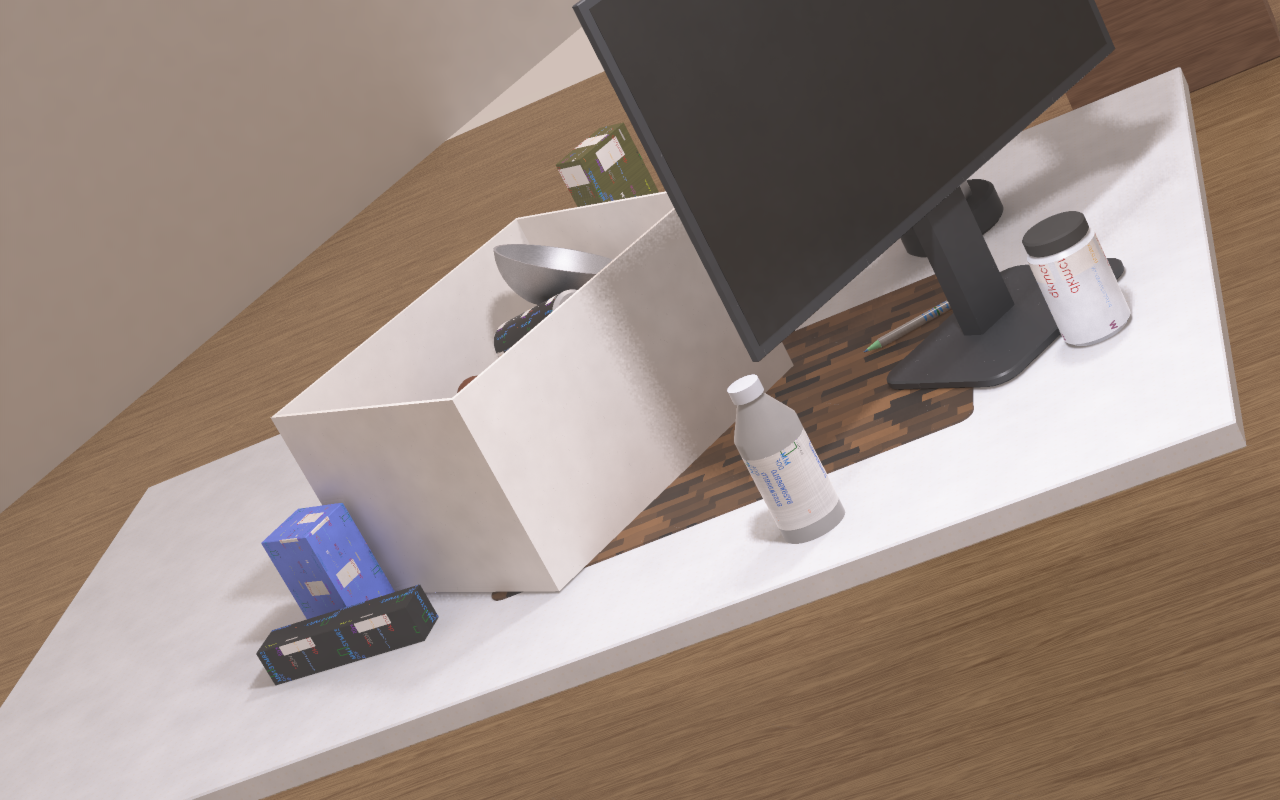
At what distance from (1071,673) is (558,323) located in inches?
41.99

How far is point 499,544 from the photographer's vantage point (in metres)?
2.48

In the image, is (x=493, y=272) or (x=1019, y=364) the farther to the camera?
(x=493, y=272)

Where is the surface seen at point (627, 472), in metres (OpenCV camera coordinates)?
(-0.012, 0.071, 2.533)

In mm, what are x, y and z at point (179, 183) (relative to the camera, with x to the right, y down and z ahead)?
(-1206, -567, 6734)

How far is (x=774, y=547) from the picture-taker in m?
2.33

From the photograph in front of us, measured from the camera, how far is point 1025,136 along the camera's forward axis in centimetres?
300.4

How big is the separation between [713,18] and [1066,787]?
3.829 feet

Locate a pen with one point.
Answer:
(910, 326)

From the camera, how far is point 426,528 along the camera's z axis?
2550 mm

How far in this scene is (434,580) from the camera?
2597 millimetres

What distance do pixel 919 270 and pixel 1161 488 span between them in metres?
0.93

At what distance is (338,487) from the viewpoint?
2.61 metres

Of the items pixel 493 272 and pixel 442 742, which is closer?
pixel 493 272

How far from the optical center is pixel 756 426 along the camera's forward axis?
227.5 cm

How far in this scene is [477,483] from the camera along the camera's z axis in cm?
244.6

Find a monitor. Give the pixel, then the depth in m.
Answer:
(847, 150), 2.386 m

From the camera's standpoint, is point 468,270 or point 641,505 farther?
point 468,270

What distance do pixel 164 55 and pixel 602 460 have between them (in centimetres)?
451.3
